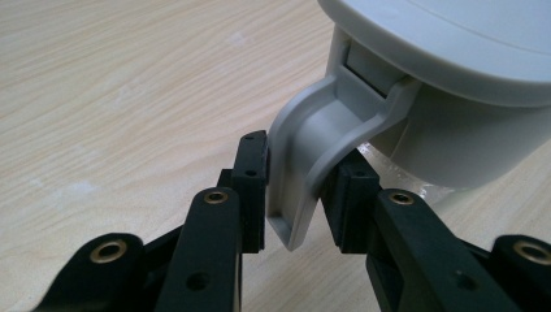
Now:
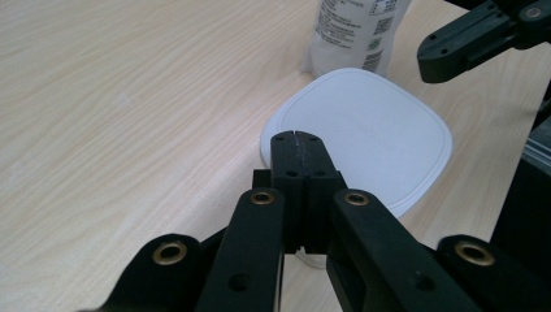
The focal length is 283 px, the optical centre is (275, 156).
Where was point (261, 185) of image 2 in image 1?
on the gripper
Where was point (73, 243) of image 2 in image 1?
[171, 176]
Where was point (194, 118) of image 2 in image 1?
[315, 66]
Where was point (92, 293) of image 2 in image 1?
hidden
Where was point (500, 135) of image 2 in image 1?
out of view
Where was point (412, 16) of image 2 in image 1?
out of view
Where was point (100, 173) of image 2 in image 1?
[207, 108]
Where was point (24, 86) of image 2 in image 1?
[140, 19]
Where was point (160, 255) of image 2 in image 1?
on the gripper
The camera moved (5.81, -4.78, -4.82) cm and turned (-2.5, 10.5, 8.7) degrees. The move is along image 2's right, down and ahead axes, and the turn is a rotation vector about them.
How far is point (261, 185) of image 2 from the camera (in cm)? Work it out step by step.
In image 1: it moves with the camera, so can't triangulate
Estimated depth ≈ 9.1 cm
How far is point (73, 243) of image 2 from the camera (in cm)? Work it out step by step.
In image 1: (171, 176)
Lens distortion: small
Without the rotation = (171, 176) rotated by (2.5, -10.5, -8.7) degrees = (112, 186)
Parallax in y = 186 − 243 = -57 px
Pixels from centre = 186 − 156 = 30 px
Depth = (focal length × move down − pixels from centre × move ahead) ÷ parallax = (283 × (-4.78) − 30 × (-4.82)) ÷ (-57) = (-1352.74 − (-144.6)) ÷ (-57) = -1208.14 ÷ (-57) = 21.2 cm
